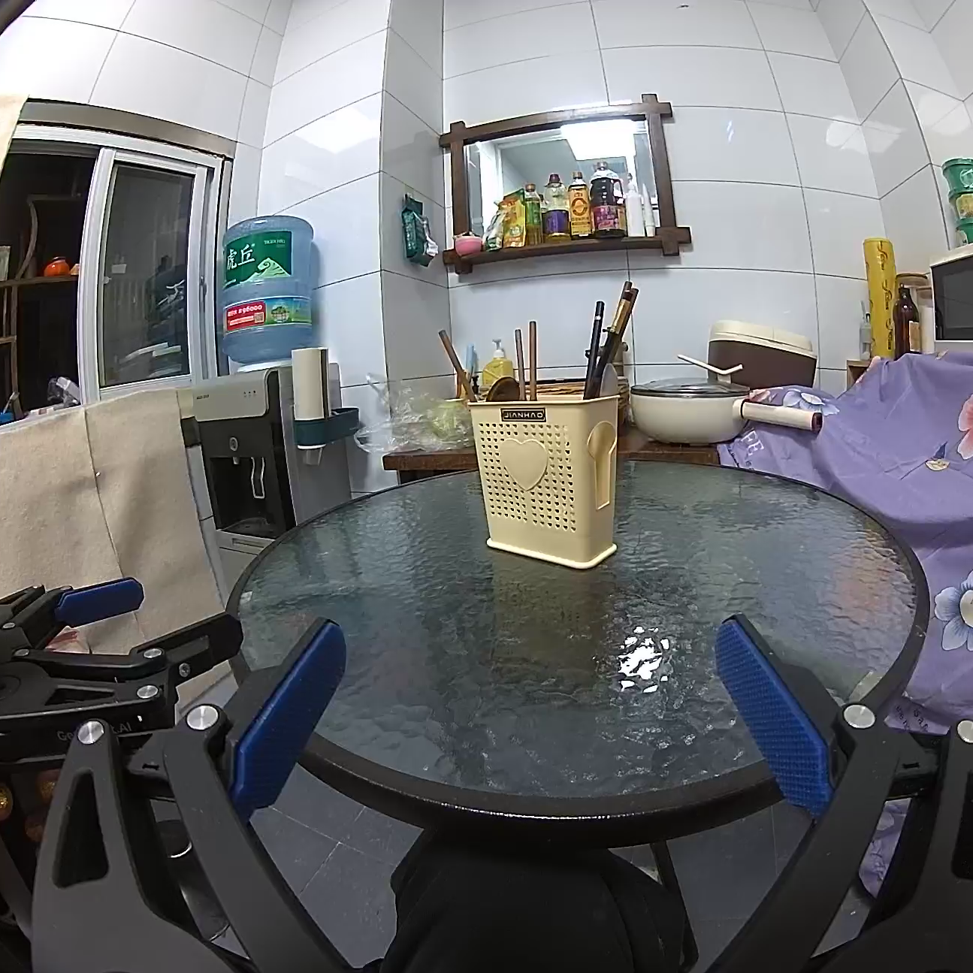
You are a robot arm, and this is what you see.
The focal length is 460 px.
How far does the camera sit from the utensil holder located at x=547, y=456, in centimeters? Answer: 41.9 centimeters from the camera.
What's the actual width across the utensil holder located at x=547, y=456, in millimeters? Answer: My estimate is 137 millimeters.
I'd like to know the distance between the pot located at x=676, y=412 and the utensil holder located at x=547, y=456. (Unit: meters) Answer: roughly 0.604 meters
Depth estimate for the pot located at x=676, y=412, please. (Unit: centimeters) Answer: About 93.0 centimeters from the camera.
